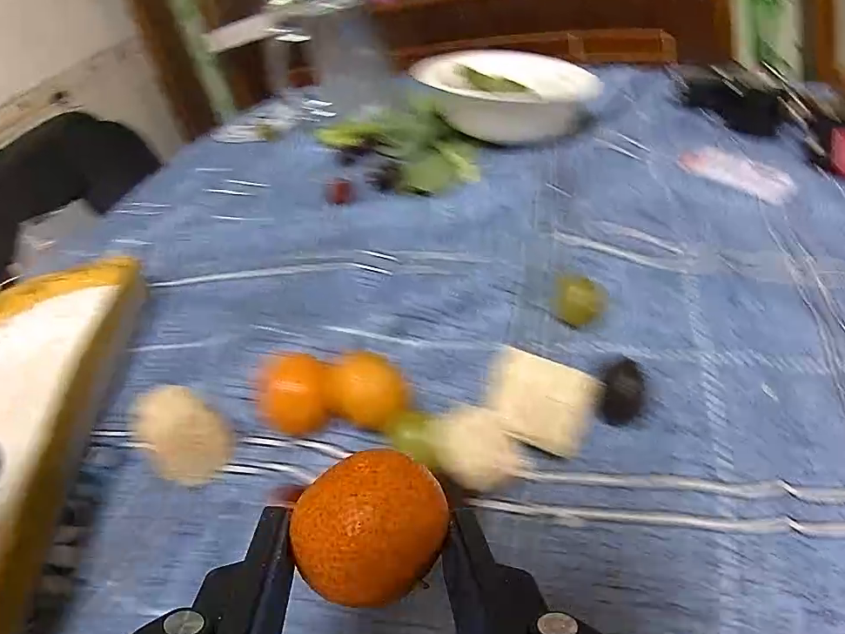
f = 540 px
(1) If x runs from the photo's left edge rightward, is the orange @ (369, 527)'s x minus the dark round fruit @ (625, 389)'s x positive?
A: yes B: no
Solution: B
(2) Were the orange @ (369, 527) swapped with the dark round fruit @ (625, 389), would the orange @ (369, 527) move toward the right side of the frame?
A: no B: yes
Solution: B
